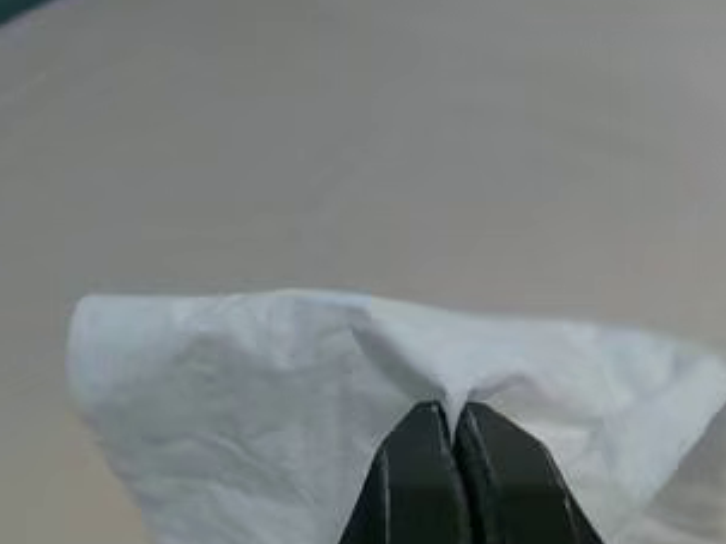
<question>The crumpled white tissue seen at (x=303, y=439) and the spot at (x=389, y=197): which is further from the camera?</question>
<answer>The spot at (x=389, y=197).</answer>
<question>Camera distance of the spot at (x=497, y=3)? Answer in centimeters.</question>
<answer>78.1 cm.</answer>
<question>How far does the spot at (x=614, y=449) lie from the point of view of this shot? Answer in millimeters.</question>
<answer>118 mm.</answer>
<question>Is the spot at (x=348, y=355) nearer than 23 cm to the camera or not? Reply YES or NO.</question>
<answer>YES.</answer>
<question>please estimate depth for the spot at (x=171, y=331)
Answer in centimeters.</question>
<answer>13.3 cm.</answer>
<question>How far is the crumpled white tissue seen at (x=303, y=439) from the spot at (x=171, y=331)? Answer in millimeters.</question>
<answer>23 mm.</answer>
